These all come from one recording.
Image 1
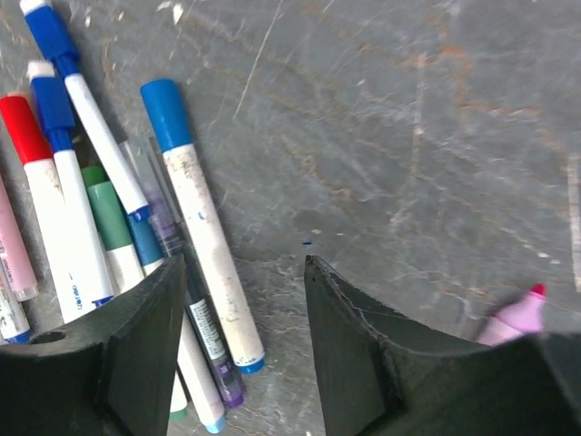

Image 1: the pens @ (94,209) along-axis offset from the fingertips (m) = 0.032
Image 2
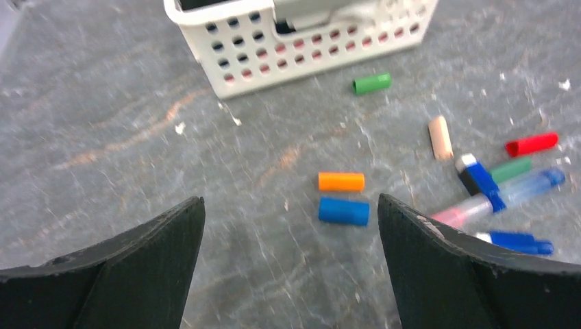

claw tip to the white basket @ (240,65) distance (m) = 0.128
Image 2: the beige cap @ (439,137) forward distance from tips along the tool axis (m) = 0.068
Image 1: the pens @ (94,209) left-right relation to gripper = left
